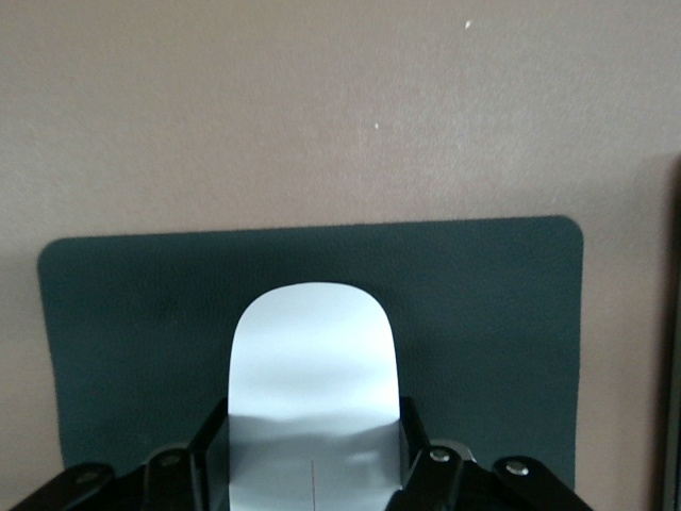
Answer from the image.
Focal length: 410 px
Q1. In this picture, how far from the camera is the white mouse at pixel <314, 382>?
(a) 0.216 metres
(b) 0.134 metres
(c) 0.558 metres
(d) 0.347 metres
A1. b

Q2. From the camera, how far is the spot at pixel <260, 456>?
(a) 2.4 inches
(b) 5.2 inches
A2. b

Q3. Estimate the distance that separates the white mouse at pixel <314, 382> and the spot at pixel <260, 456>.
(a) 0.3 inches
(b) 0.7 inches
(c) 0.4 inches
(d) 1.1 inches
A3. d

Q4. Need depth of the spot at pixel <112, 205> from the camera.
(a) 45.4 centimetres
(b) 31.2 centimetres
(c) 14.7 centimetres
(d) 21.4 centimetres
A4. c

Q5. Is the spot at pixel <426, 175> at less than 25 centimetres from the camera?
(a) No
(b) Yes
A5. b

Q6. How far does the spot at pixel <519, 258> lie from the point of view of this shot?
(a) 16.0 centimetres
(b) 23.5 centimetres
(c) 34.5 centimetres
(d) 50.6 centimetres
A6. a

